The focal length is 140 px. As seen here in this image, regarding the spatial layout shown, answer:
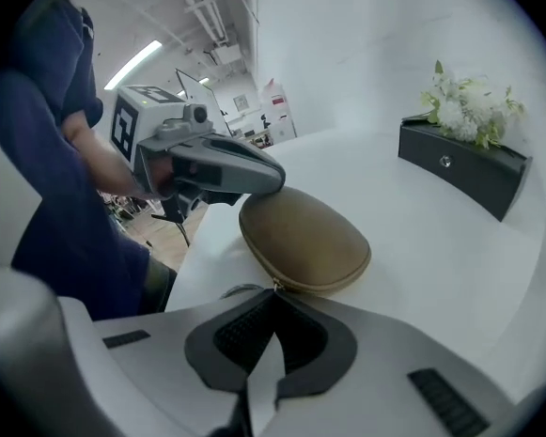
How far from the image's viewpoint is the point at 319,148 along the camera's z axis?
46.6 centimetres

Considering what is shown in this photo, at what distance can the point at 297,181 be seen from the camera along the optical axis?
315 millimetres

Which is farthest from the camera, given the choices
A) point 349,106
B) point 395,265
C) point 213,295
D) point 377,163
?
point 349,106

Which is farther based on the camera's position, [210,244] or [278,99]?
[278,99]

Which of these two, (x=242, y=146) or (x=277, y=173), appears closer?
(x=277, y=173)

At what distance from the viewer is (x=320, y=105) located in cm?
75.4

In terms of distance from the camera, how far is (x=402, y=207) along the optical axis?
0.514 ft

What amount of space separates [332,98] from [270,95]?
1.18 meters

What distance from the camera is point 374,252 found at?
129 mm

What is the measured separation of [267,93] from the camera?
137.3 centimetres

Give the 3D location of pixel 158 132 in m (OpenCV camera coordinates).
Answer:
(-0.105, -0.079, 0.098)

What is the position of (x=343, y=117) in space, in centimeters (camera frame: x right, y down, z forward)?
(35.8, -51.5, 59.3)

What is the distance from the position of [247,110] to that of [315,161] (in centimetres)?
579.9

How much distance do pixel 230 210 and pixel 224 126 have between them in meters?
2.20

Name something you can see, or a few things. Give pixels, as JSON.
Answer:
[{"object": "case", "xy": [304, 239]}]

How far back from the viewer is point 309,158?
0.41 meters

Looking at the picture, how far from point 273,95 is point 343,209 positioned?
186.8cm

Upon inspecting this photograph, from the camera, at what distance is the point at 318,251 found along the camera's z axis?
0.11 meters
